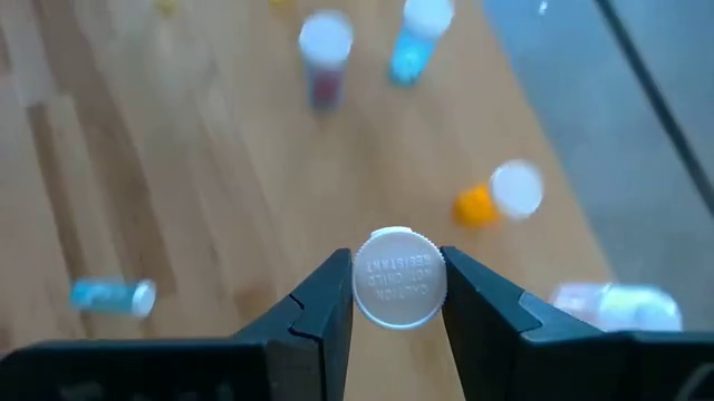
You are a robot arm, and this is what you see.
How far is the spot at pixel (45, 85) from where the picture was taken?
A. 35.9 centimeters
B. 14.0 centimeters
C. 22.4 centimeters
A
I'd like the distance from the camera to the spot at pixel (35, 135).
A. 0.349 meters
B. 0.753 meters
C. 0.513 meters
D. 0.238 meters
A
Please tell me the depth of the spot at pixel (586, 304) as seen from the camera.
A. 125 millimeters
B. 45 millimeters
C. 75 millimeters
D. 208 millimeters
D
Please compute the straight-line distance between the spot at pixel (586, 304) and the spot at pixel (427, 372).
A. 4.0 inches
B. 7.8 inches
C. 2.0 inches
A
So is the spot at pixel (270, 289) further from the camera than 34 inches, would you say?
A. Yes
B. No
B
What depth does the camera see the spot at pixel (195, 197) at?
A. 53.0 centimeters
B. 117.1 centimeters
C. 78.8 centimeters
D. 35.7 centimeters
D
